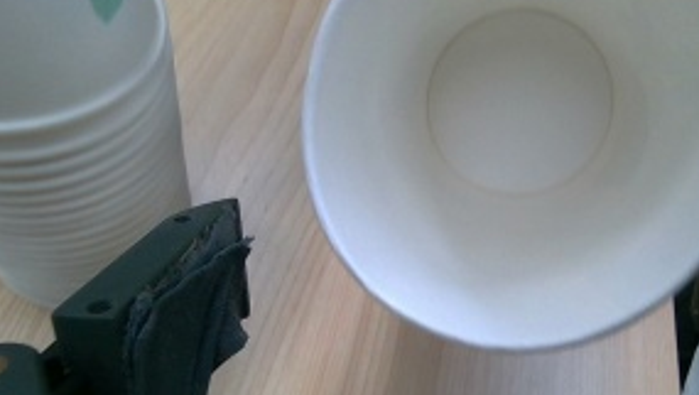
Operator: How far from the camera would you say point 668,371 is?
(1) 1.074 meters
(2) 0.232 meters
(3) 0.108 meters
(4) 0.499 meters
Robot: (2) 0.232 meters
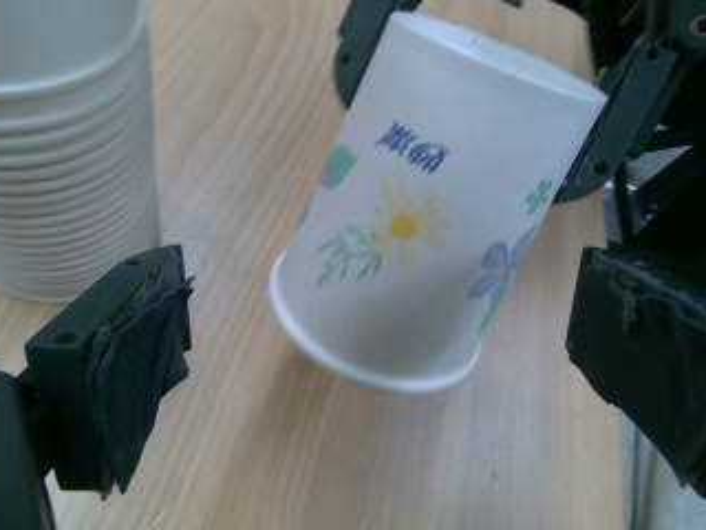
Operator: How far from the camera would you say point 80,283 is?
(1) 0.175 meters
(2) 0.071 meters
(3) 0.111 meters
Robot: (1) 0.175 meters
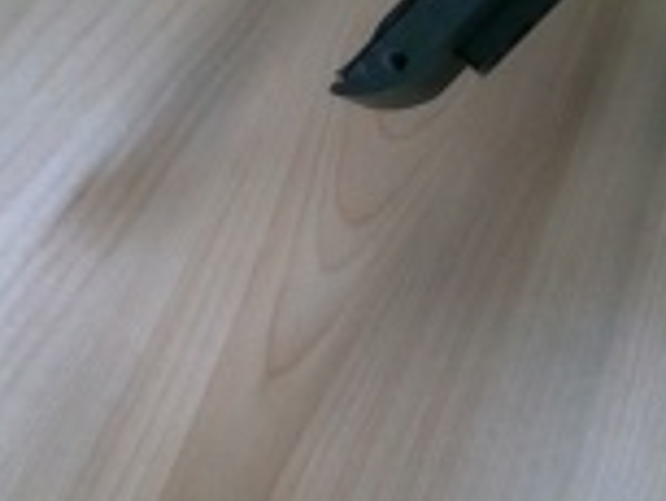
Operator: How far from the camera would you say point 111,267 is?
(1) 0.381 meters
(2) 0.213 meters
(3) 0.681 meters
(4) 1.219 meters
Robot: (2) 0.213 meters
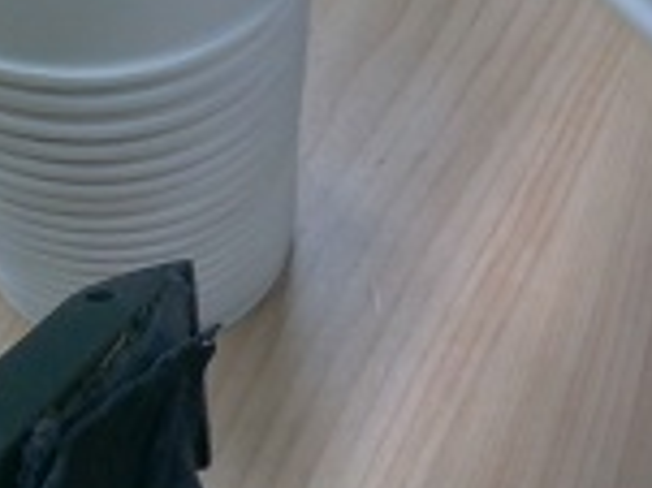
Operator: How far from the camera would you say point 541,481 is?
(1) 0.113 meters
(2) 0.209 meters
Robot: (2) 0.209 meters
